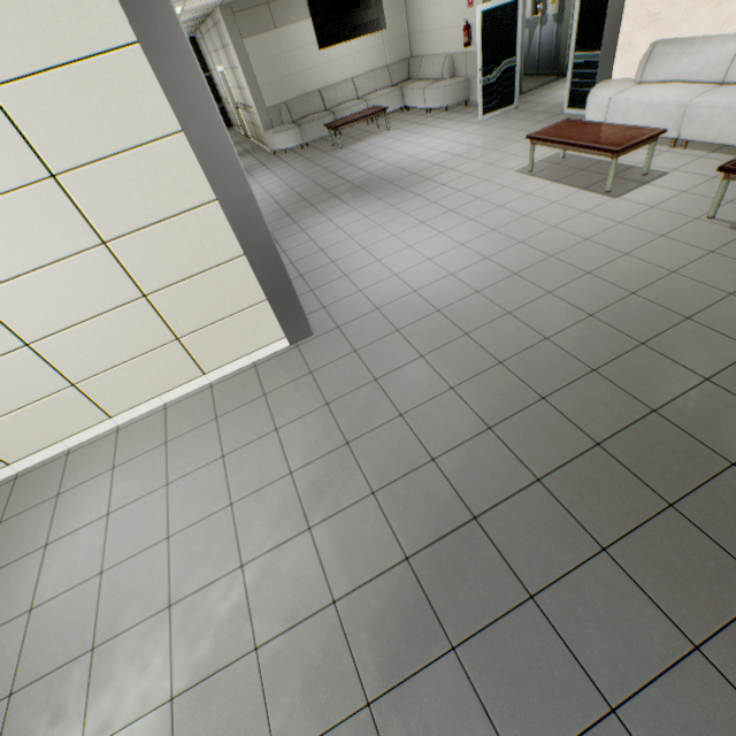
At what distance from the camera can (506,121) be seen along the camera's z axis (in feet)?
26.8

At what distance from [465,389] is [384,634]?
1834mm

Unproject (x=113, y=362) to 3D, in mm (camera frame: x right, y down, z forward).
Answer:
(-2386, -48, 3447)

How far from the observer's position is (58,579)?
2725 mm

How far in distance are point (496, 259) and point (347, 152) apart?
268 inches

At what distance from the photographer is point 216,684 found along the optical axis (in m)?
2.04

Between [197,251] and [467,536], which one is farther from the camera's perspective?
[197,251]

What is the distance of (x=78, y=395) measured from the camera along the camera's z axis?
11.4 feet

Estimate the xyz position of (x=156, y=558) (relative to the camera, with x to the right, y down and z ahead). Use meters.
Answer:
(-1.53, 1.38, 2.66)

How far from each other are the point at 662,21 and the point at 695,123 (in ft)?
6.48

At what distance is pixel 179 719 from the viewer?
6.47 feet

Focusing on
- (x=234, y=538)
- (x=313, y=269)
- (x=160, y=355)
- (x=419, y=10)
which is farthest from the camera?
(x=419, y=10)

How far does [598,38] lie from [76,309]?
9.04 metres

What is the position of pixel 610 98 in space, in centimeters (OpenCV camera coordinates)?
(383, -427, 583)

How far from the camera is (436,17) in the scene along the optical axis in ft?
31.6

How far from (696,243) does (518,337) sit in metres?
2.24

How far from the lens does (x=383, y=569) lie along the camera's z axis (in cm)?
226

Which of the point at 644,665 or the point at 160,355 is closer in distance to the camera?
the point at 644,665

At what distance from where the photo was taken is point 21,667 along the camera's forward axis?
2344 millimetres

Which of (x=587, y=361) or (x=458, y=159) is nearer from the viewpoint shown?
(x=587, y=361)

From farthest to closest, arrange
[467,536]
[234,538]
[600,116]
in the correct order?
[600,116]
[234,538]
[467,536]

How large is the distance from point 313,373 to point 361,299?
4.07 ft

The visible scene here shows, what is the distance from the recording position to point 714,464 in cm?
226
